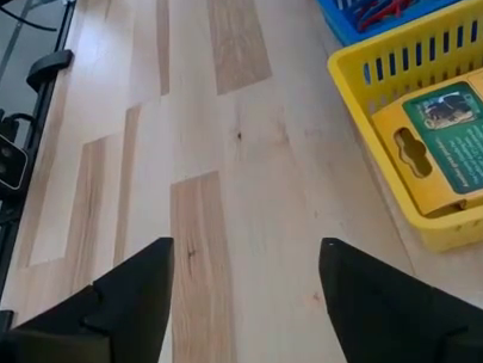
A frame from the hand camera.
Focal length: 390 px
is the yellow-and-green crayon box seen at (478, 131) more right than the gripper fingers yes
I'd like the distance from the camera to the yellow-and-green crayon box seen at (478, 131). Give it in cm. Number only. 19.0
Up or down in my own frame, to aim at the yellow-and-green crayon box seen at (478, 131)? up
